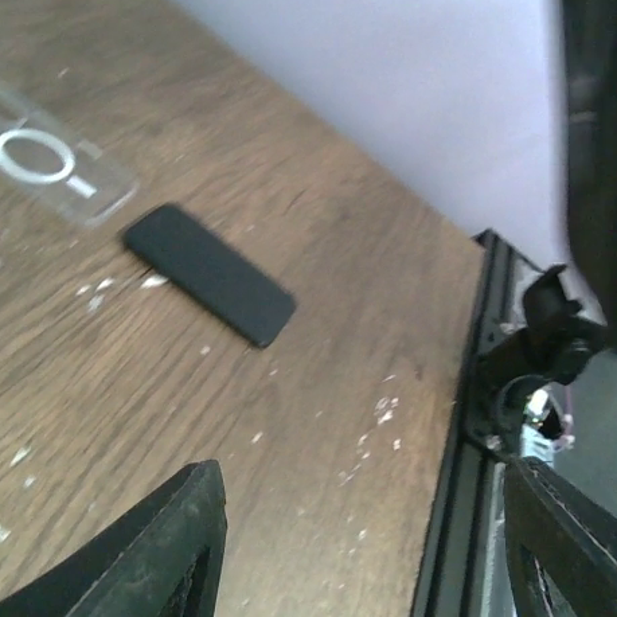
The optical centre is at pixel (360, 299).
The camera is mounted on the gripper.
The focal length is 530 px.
[request] Can you work out the 3D position of the phone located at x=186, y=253 relative to the camera? Please use x right, y down, z forward and give the numbers in inches.
[reply] (-5.8, -1.5, 17.4)
